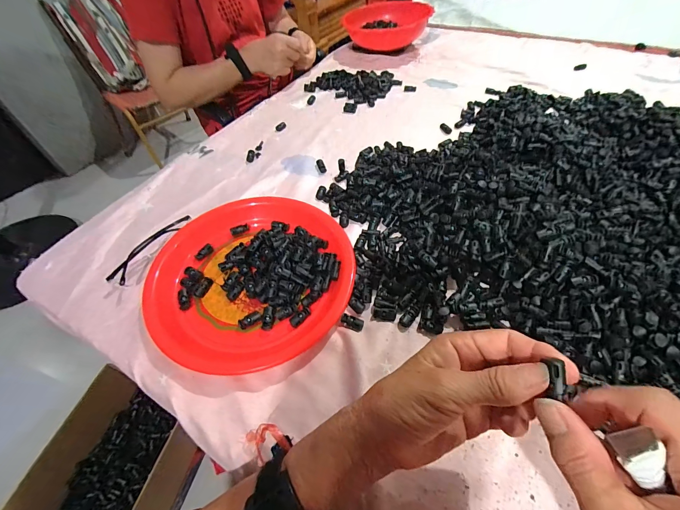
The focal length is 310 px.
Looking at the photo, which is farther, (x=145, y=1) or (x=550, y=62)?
(x=550, y=62)

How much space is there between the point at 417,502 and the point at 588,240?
33.4cm

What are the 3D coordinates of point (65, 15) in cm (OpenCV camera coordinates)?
(-98.9, -86.2, 112.1)

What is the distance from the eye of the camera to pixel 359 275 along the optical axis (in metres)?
0.41

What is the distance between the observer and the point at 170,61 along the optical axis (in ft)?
2.29

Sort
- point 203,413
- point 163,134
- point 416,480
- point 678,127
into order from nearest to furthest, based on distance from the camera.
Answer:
1. point 416,480
2. point 203,413
3. point 678,127
4. point 163,134

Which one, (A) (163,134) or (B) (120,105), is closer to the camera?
(B) (120,105)

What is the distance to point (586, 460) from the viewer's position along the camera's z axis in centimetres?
15.6

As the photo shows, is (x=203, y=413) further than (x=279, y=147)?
No

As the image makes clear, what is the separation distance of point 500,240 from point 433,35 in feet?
2.69

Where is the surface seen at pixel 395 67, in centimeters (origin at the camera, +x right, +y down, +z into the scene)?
(13.8, -46.7, 77.5)

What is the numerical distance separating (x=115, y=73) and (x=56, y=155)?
0.43 metres

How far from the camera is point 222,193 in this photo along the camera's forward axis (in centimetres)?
52.1

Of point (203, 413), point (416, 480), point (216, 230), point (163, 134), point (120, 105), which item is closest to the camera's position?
point (416, 480)

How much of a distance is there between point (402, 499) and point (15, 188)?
83.32 inches

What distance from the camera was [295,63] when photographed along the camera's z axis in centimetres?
75.7

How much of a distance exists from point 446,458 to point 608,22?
1.24 metres

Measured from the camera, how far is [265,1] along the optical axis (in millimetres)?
839

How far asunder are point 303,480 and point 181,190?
1.599 feet

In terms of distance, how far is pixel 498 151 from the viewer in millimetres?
493

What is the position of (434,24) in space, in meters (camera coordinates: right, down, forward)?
(0.286, -0.698, 0.941)

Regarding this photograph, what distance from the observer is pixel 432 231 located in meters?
0.41

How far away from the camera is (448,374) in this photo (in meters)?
0.20
